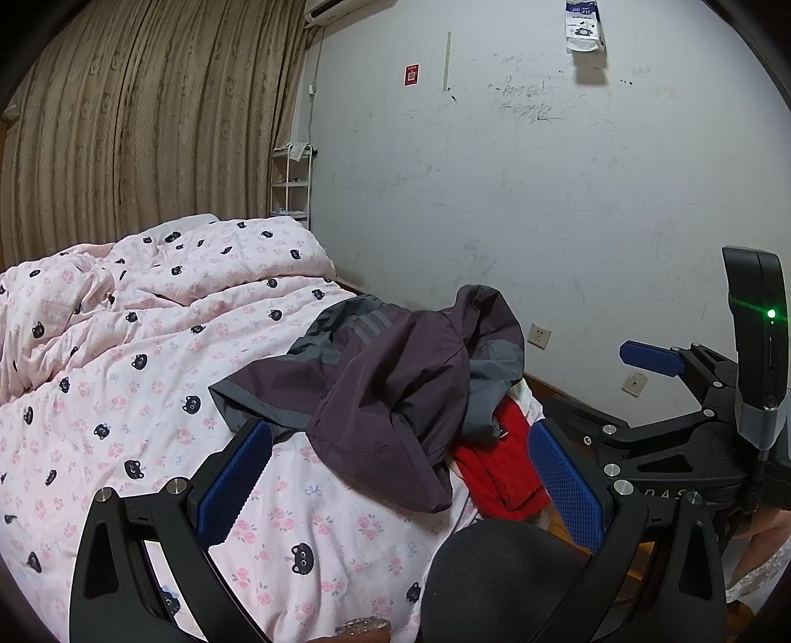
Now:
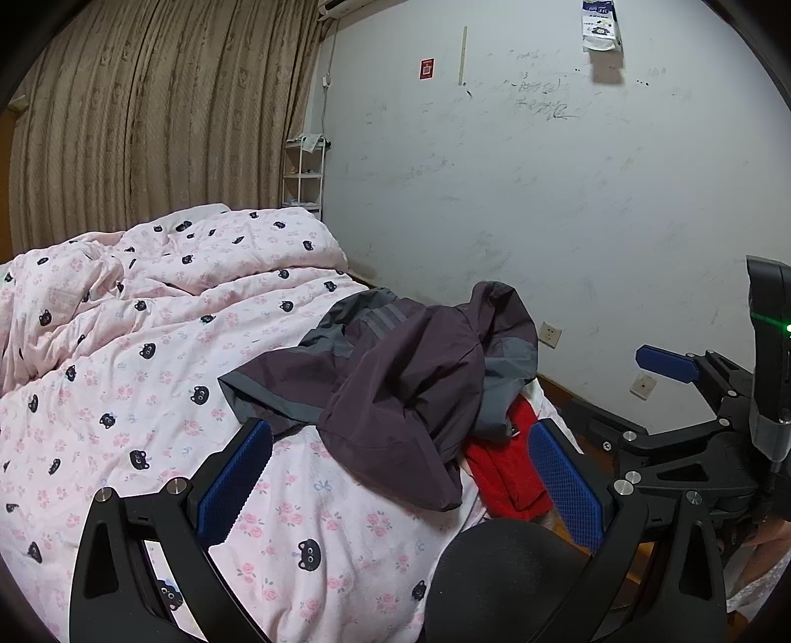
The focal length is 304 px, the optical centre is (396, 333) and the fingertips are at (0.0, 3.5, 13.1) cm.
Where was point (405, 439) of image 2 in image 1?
[391, 443]
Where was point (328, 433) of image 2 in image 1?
[317, 438]
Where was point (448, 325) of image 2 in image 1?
[433, 329]
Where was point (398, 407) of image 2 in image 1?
[385, 411]
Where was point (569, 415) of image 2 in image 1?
[551, 412]
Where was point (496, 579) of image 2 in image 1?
[491, 580]
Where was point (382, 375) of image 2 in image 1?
[368, 380]
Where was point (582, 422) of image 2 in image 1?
[562, 418]
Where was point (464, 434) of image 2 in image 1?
[451, 436]
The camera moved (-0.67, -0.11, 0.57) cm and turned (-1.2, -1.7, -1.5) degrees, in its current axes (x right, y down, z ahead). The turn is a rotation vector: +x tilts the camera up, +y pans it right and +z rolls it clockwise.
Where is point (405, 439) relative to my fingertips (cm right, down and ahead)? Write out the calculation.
Match in image 1: (391, 443)
Lens distortion: small
With the camera's turn undone = (391, 443) rotated by (1.2, 1.7, 1.5) degrees = (397, 436)
Shift in x = 397 - 405 = -8 px, too small to triangulate
Estimated depth ~ 24.8 cm
Right of the camera ~ 0.8 cm
Down from the camera ~ 9.0 cm
From the fingertips = (right, down, depth) - fingertips = (0.8, 9.0, 24.8) - (0.0, 3.5, 13.1) = (0.8, 5.5, 11.7) cm
Between the fingers? no
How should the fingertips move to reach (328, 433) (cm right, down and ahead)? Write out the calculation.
Match in image 1: (317, 438)
Lens distortion: small
With the camera's turn undone = (317, 438) rotated by (1.2, 1.7, 1.5) degrees = (324, 428)
Shift in y = 428 - 433 = -5 px, too small to triangulate
Estimated depth ~ 31.0 cm
Right of the camera ~ -7.4 cm
Down from the camera ~ 10.7 cm
From the fingertips = (right, down, depth) - fingertips = (-7.4, 10.7, 31.0) - (0.0, 3.5, 13.1) = (-7.4, 7.2, 17.9) cm
Between the fingers? no
